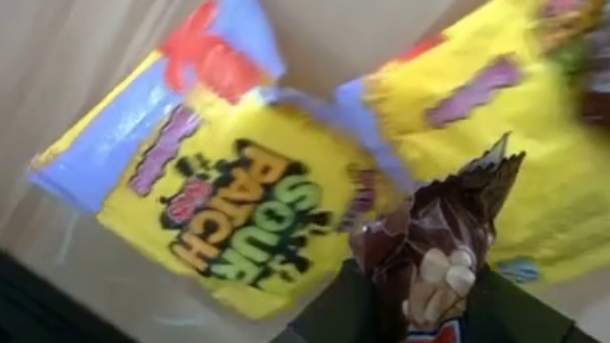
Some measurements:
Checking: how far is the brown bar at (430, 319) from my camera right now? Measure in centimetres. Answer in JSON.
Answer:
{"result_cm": 8.8}
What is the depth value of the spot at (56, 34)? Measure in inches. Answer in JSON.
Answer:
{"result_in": 5.6}
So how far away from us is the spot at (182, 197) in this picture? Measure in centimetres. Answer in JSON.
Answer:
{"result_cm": 13.2}
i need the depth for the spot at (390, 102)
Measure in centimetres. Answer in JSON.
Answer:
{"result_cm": 12.3}
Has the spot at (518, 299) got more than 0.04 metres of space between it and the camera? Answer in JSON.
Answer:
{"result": true}
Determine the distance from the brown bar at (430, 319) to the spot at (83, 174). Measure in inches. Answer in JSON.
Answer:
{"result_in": 3.7}
